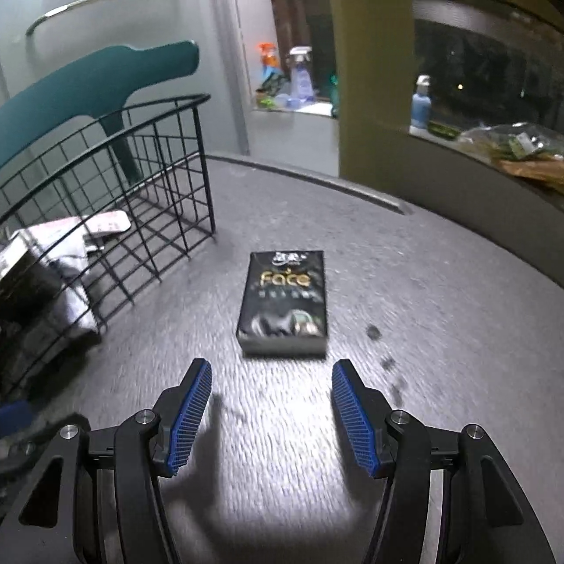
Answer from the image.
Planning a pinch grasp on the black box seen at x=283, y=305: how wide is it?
roughly 0.045 m
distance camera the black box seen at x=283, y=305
roughly 0.143 m
